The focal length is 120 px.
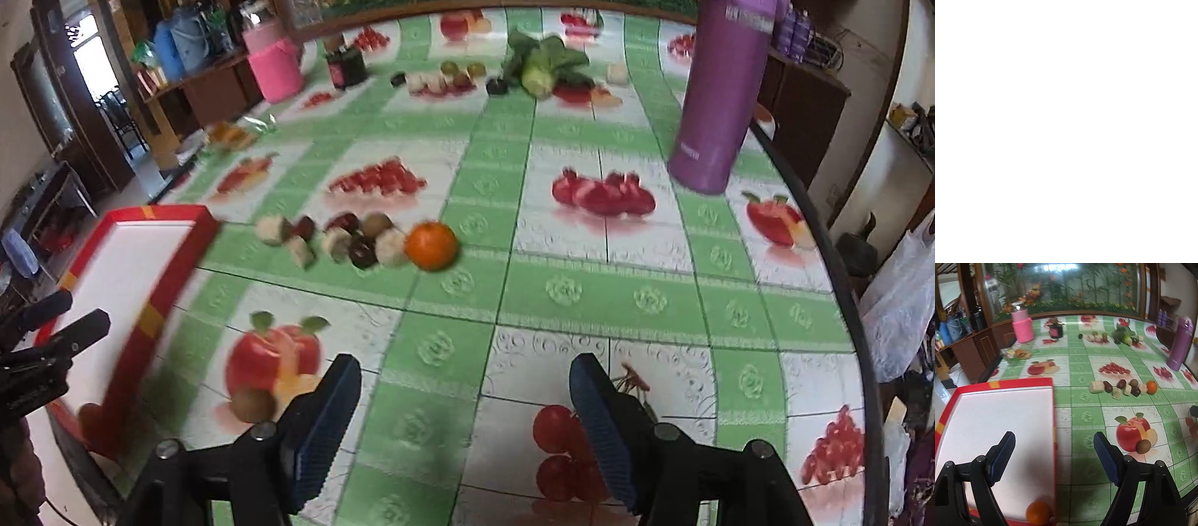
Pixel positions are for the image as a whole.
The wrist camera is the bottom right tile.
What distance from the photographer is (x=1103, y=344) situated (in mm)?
438

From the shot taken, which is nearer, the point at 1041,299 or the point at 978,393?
the point at 978,393

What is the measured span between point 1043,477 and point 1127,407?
19.9 cm

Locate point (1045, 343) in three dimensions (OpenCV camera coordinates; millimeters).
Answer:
(-81, -202, 457)

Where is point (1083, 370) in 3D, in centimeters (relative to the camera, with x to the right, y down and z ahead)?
(4.5, -6.3, 31.8)

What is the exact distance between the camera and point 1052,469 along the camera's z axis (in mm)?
154

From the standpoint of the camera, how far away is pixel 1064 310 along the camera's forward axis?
1.113 metres

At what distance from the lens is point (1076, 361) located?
35.0 cm

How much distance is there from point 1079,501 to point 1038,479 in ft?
0.223

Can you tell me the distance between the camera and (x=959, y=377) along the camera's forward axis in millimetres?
1289

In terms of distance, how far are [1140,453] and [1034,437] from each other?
7.11 inches

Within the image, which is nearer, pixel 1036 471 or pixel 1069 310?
pixel 1036 471

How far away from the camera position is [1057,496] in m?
0.128

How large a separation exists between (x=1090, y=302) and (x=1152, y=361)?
3.676 ft

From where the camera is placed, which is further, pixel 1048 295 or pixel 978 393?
pixel 1048 295

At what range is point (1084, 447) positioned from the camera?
0.181 metres

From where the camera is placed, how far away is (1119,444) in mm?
180
